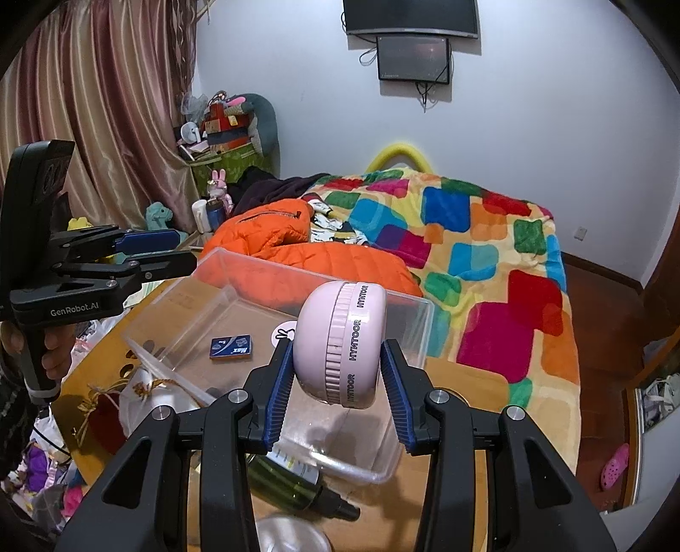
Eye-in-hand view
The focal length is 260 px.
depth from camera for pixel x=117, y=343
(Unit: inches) roughly 10.6 inches
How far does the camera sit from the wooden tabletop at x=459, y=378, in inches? roughly 9.6 inches
